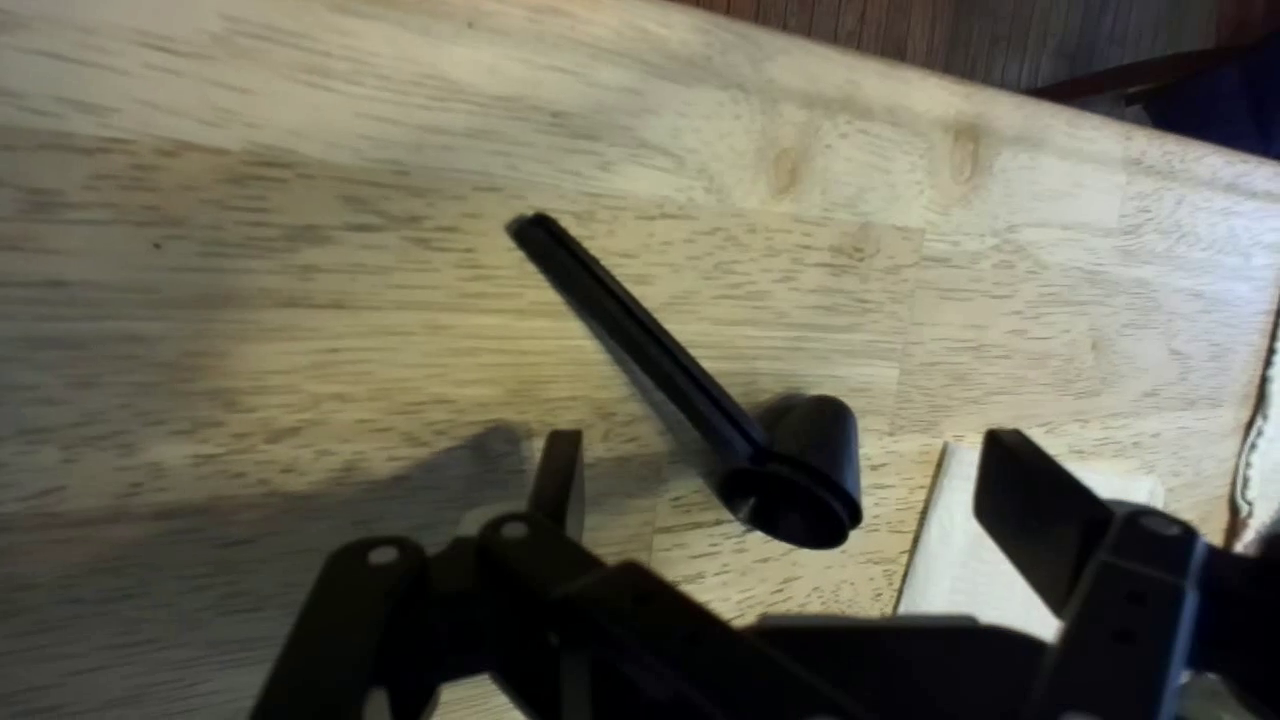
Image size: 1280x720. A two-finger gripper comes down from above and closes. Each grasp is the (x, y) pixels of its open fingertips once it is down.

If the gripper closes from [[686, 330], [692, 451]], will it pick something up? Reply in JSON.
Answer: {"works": false, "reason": "too_narrow"}

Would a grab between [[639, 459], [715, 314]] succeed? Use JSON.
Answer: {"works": true}

